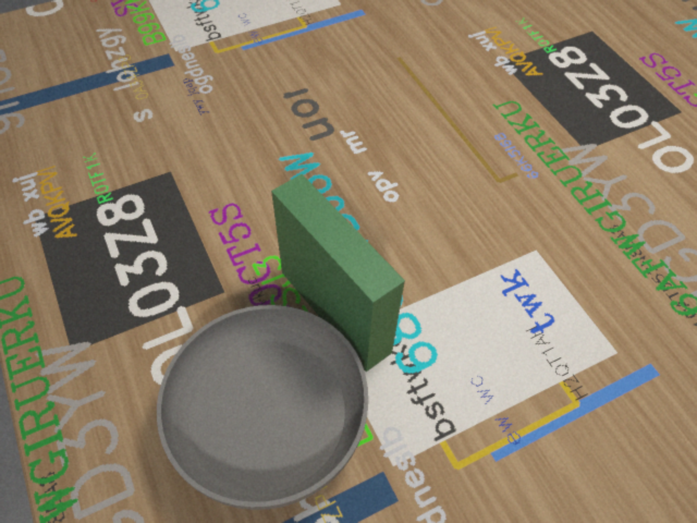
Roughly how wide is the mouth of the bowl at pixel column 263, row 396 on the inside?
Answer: Approximately 0.107 m.
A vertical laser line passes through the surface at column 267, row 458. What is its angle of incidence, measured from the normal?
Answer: Approximately 0°.
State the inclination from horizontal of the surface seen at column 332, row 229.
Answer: Approximately 0°.
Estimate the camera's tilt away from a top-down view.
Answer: Approximately 34°.
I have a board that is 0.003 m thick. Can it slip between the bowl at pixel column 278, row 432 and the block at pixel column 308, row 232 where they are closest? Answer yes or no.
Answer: Yes.
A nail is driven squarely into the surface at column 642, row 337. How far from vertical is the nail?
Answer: Approximately 0°.
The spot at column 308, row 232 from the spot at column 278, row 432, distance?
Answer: Approximately 0.112 m.
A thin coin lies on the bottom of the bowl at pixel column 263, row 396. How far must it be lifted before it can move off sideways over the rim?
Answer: Approximately 0.023 m.
